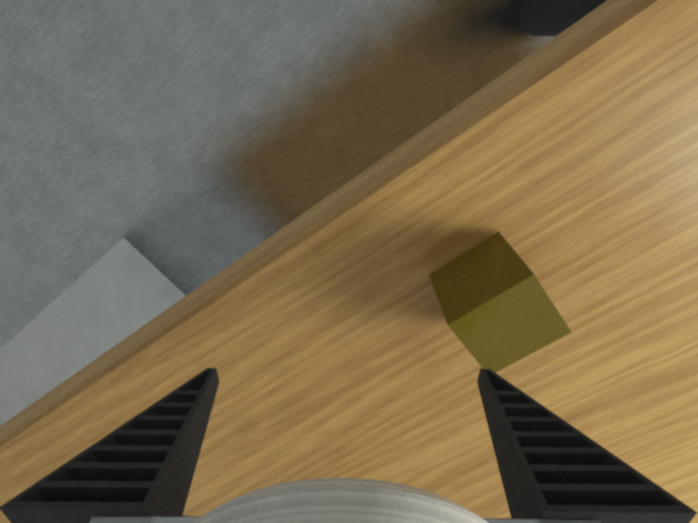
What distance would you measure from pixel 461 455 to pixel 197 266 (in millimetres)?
924

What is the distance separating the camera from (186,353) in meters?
0.192

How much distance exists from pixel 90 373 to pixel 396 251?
16.5cm

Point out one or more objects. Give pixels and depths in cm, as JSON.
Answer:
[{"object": "block", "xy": [496, 304], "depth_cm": 14.1}]

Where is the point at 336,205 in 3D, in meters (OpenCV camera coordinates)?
(-0.005, -0.022, 0.169)

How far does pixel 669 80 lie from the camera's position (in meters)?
0.142

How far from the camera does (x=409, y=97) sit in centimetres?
86.5

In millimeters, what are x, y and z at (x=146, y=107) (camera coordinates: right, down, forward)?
(-414, -317, 865)

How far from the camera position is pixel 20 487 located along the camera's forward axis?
0.234 metres

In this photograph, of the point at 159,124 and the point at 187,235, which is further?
the point at 187,235

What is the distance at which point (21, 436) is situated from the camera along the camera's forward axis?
8.49 inches

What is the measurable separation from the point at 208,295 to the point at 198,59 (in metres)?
0.796

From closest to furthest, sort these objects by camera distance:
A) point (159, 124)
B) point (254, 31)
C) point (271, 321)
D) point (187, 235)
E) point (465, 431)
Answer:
point (271, 321) < point (465, 431) < point (254, 31) < point (159, 124) < point (187, 235)

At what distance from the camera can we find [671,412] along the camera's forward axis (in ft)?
0.707

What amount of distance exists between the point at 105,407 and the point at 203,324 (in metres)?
0.074

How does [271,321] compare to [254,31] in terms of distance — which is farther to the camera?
[254,31]

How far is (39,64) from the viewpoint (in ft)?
2.706

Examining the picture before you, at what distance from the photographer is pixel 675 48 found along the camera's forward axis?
0.138 metres
